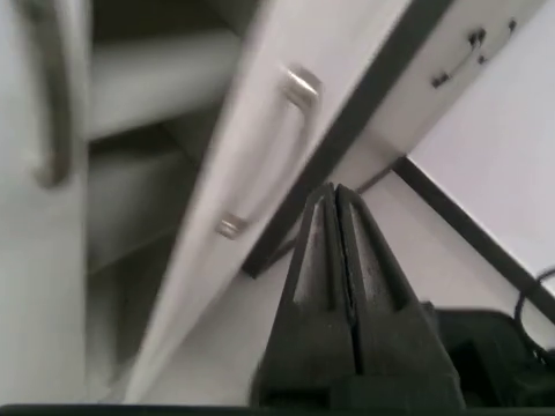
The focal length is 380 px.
Q: Which of the spot at (x=454, y=230) or the spot at (x=480, y=120) is the shorter distance from the camera?
Options: the spot at (x=480, y=120) | the spot at (x=454, y=230)
A: the spot at (x=480, y=120)
Q: I want to know how far the spot at (x=473, y=216) is from the camera.
Options: 97.2 cm | 202.9 cm
A: 97.2 cm
Q: What is the depth value of the spot at (x=549, y=82)?
Options: 7.9 cm | 74.7 cm | 35.3 cm | 16.7 cm
A: 74.7 cm
Q: Depth estimate for the spot at (x=392, y=195), please.
Options: 99.0 cm | 183.6 cm
A: 99.0 cm
Q: Quick one: depth of the spot at (x=411, y=242)?
Options: 185.3 cm | 93.0 cm | 46.7 cm
A: 93.0 cm
Q: Work out how far the spot at (x=527, y=171) is from the camera's viewpoint.
Options: 129.2 cm | 84.5 cm
A: 84.5 cm
